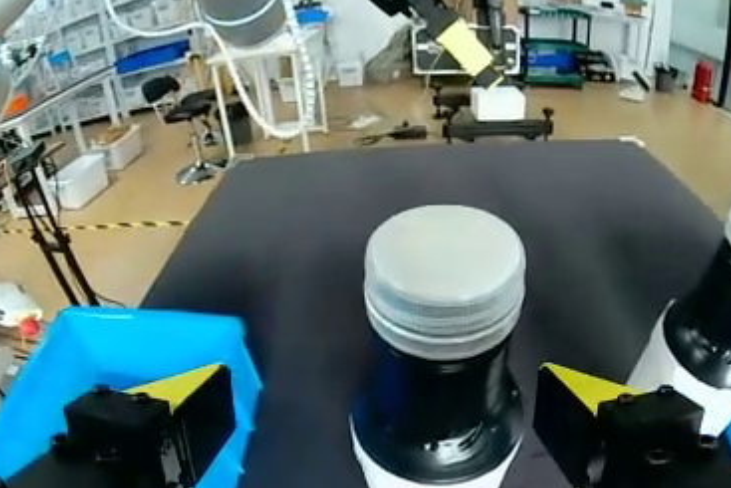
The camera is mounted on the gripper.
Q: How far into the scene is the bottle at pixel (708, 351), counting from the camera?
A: About 13.1 cm.
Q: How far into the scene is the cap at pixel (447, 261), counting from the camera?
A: About 9.7 cm.
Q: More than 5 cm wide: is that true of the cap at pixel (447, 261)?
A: No.
